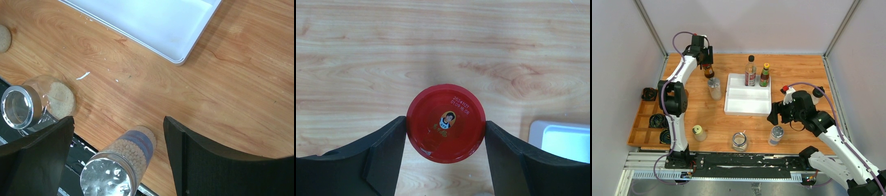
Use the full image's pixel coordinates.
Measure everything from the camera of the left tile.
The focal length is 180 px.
1. What's the spacing between the jaw tips and the silver-lidded jar at pixel (116, 163) in centimeters?
4.7
